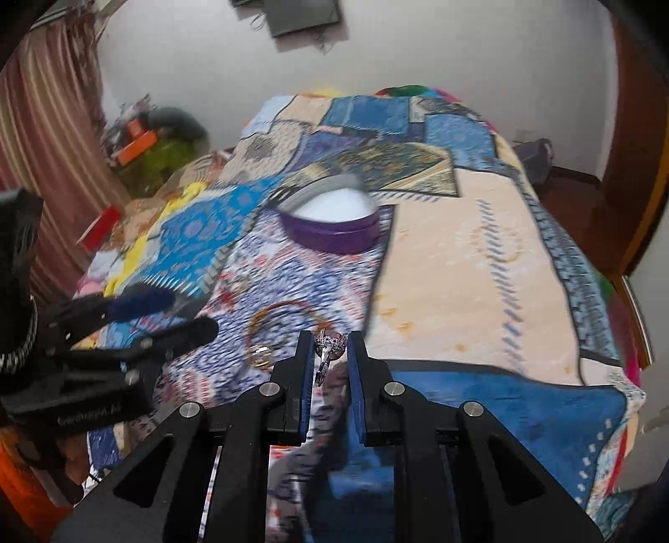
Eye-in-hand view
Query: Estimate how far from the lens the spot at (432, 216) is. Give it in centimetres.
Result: 24.8cm
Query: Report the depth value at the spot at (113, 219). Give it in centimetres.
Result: 94.7cm
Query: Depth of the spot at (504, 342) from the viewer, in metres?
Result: 0.136m
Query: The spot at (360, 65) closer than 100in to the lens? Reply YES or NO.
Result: YES
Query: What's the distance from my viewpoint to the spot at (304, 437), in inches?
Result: 2.6in
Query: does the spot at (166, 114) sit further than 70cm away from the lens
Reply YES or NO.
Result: YES
